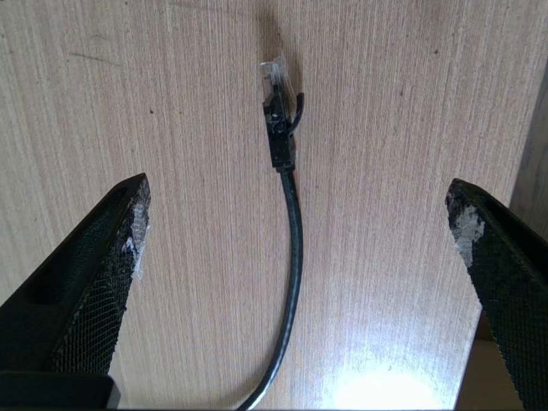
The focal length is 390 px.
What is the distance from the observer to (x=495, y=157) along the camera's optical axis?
0.482 feet

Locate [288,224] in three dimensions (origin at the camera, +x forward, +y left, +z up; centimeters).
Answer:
(17.2, -0.6, -0.8)

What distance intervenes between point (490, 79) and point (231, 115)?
9.3 centimetres

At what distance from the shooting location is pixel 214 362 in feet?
0.70

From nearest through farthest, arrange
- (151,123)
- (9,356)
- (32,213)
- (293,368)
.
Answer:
(9,356) < (151,123) < (32,213) < (293,368)

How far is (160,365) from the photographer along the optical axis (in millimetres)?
220

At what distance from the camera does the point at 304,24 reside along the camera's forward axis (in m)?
0.14

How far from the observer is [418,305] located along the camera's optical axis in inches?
7.18

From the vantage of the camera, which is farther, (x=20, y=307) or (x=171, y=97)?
(x=171, y=97)

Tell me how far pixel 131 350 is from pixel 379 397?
13.9 centimetres

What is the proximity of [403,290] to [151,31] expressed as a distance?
0.15 metres

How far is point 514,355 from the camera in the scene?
0.09 m

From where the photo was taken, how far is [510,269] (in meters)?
0.09

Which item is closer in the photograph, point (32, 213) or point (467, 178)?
point (467, 178)

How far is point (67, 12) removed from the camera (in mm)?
142

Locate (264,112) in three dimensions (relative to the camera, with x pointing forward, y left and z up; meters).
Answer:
(0.144, 0.003, 0.034)

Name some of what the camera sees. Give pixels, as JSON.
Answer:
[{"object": "ethernet cable", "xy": [293, 238]}]

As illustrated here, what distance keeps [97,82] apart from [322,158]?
0.09 metres
